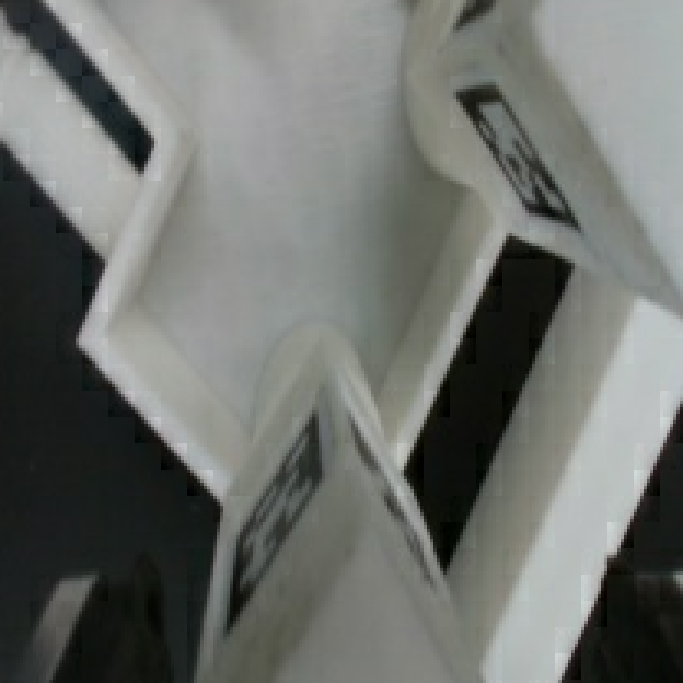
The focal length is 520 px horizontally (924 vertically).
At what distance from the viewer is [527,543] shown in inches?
5.35

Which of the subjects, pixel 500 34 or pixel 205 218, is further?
pixel 205 218

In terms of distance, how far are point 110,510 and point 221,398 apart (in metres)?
0.037

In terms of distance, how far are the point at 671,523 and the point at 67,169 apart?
188 millimetres

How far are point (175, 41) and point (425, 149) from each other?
0.068 metres

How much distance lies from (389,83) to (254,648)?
10.1 centimetres

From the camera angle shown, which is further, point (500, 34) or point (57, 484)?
point (57, 484)

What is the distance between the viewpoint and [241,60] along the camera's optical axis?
5.45 inches

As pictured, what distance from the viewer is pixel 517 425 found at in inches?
6.09

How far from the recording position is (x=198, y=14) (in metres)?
0.136

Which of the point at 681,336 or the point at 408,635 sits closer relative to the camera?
the point at 408,635

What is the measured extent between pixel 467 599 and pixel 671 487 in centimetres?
7.5

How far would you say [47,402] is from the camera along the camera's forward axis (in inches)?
5.74

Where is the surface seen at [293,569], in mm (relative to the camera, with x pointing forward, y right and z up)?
(69, -6, -17)

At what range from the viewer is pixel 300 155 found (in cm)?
14.3

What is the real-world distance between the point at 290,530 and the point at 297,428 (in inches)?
0.99

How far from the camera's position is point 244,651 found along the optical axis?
6.9cm

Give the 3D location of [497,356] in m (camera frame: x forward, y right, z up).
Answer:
(0.157, 0.047, -0.003)

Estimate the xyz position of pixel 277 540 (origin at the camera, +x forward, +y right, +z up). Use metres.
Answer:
(0.080, -0.010, -0.017)

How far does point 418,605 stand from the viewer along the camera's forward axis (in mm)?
62

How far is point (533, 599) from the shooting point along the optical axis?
0.136m
